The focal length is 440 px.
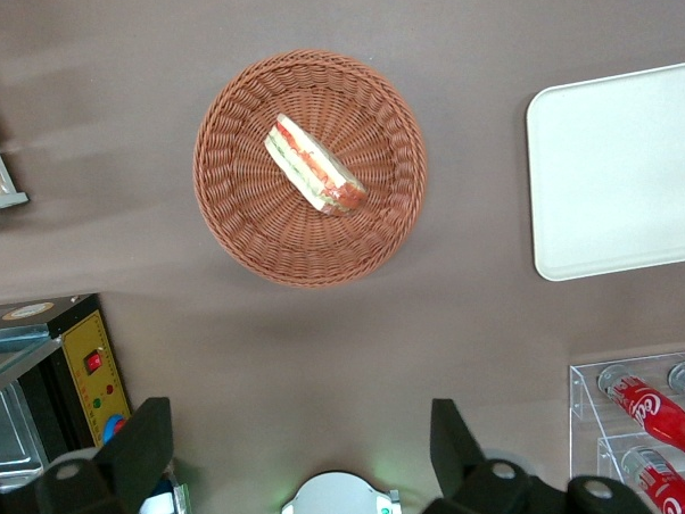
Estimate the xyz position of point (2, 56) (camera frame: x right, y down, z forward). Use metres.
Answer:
(-0.437, -0.259, 0.566)

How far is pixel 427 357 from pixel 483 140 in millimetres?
326

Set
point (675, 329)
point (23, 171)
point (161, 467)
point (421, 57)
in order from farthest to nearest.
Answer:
point (675, 329) > point (23, 171) > point (421, 57) > point (161, 467)

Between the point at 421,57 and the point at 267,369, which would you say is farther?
the point at 267,369

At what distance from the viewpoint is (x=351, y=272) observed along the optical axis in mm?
588

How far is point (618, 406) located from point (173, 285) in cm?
69.9

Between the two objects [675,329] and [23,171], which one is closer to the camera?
[23,171]

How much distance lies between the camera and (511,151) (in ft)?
1.956

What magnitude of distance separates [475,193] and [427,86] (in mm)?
156

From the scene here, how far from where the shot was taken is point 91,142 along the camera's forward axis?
59.4 cm

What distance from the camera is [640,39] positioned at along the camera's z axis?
56.0 cm

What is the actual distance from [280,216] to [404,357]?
285mm

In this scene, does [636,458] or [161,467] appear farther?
[636,458]

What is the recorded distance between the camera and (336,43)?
0.562 m

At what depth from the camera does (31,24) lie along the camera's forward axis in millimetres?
557

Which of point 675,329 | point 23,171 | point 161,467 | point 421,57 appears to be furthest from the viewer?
point 675,329

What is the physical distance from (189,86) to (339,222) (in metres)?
0.265

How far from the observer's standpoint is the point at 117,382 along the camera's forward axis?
66.3 cm

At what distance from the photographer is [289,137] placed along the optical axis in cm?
53.0

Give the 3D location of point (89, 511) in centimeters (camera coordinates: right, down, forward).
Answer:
(-4.9, 5.0, 8.4)

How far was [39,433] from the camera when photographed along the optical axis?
0.569m

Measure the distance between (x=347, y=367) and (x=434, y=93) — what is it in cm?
41.3

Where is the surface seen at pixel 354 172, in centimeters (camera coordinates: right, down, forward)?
(1.6, -11.1, 58.3)
